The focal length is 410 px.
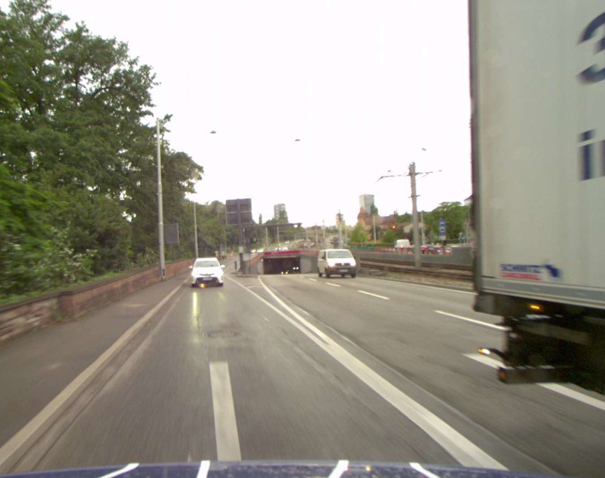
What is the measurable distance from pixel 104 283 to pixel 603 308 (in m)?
12.6

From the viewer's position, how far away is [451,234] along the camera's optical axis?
394 centimetres

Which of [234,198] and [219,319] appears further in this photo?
[234,198]

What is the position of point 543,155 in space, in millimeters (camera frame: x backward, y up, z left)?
(-2932, 498, -1391)

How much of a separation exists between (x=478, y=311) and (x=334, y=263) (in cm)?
2503

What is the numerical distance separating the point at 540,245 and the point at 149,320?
8.59 meters

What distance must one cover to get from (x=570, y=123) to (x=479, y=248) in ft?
3.62

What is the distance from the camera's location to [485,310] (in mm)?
3863

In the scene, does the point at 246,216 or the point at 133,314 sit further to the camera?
the point at 246,216

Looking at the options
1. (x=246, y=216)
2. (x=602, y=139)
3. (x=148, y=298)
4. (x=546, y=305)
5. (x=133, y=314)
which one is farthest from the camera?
(x=246, y=216)

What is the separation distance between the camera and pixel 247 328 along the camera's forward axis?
8643 millimetres

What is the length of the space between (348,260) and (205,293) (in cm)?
1347

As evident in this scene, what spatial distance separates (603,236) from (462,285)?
1301mm

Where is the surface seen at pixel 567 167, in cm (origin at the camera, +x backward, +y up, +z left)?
(-276, 39, -142)

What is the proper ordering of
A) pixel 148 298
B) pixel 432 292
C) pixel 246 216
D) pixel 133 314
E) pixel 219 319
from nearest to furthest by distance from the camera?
1. pixel 432 292
2. pixel 219 319
3. pixel 133 314
4. pixel 148 298
5. pixel 246 216

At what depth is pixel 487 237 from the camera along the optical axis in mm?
3485

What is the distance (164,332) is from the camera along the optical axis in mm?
8560

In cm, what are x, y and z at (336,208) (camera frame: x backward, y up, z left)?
(-6542, 459, -415)

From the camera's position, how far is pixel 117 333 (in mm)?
7731

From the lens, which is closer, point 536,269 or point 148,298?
point 536,269

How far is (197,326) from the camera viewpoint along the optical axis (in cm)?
933

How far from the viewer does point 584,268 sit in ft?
8.83

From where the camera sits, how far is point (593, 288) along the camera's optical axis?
2.65 m
